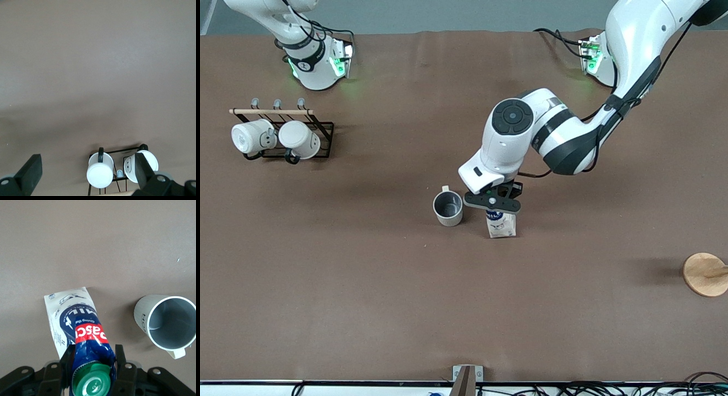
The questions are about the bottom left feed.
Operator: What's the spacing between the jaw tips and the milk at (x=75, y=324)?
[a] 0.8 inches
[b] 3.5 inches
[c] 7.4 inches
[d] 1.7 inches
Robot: [d] 1.7 inches
